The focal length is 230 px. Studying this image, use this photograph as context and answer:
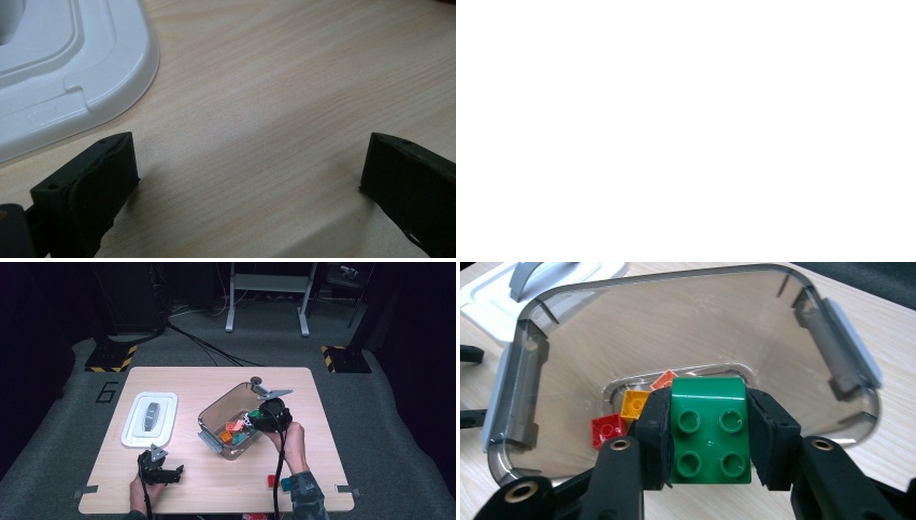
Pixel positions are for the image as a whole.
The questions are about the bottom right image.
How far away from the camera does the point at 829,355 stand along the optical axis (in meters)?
0.176

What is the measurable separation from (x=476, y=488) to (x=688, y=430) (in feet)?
0.926

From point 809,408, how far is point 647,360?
0.190 m

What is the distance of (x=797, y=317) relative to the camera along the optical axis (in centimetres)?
20.9

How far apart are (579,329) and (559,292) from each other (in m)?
0.040

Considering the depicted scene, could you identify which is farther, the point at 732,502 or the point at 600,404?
the point at 600,404

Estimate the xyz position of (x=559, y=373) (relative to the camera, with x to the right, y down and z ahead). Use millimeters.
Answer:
(-118, -16, 214)

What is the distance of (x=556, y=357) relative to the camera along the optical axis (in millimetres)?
209

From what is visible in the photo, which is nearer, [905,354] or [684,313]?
[684,313]

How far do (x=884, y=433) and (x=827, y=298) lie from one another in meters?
0.182

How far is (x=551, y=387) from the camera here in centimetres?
19.9

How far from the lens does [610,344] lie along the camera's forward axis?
0.256m

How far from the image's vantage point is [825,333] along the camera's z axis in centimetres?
18.0

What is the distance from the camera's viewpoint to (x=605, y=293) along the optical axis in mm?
202

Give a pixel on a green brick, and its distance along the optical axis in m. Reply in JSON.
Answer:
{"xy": [710, 429], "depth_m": 0.093}

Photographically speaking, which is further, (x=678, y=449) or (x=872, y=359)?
(x=872, y=359)

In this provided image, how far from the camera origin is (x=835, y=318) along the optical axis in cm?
18.7

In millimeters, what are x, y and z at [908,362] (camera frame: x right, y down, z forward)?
(297, -38, 313)
